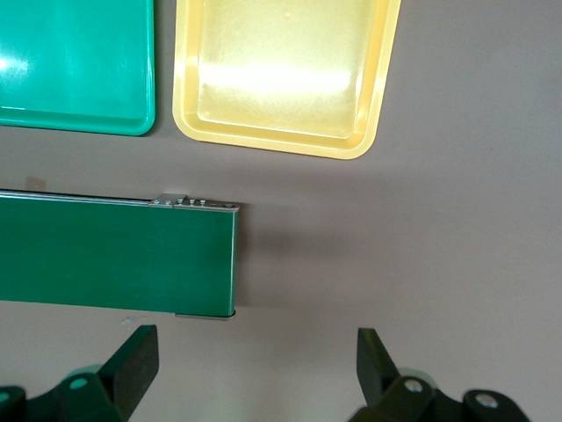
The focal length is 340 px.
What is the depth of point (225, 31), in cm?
43.6
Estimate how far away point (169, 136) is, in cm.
47.5
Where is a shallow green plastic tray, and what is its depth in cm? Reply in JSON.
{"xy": [76, 59], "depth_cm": 44.7}
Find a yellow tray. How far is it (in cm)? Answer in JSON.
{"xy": [277, 75], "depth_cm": 44.9}
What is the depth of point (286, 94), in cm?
45.6
